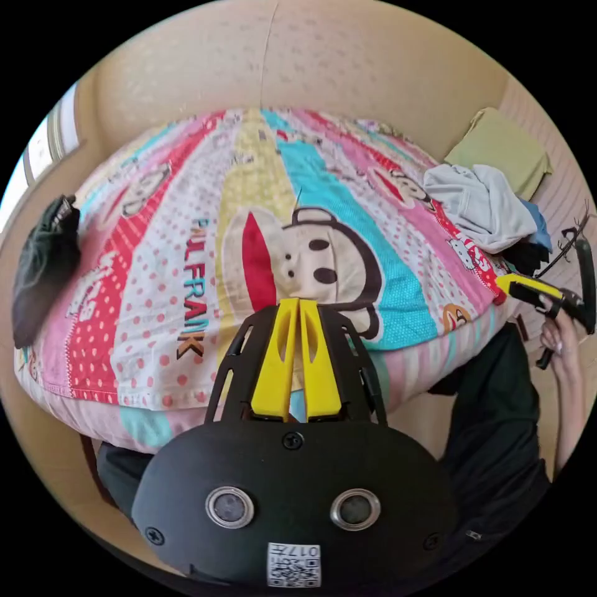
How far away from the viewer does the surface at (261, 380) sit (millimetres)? approximately 72 mm
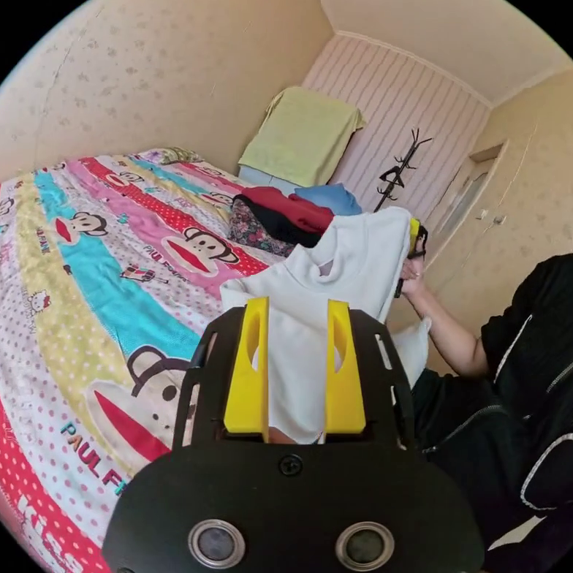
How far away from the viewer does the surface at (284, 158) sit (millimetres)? approximately 2061 mm
